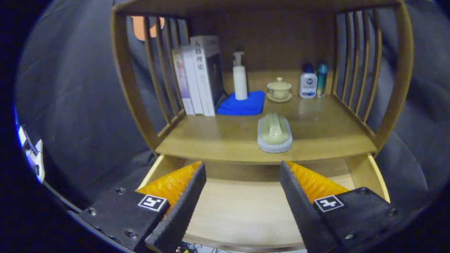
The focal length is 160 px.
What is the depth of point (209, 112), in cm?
46.5
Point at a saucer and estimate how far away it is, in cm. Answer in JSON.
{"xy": [279, 90], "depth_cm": 48.1}
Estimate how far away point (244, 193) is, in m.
0.31
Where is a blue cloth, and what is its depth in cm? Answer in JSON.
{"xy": [242, 104], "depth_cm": 48.2}
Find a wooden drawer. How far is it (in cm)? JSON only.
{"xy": [241, 211], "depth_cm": 25.6}
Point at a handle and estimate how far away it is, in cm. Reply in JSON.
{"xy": [274, 134], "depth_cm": 29.9}
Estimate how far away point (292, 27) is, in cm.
44.8
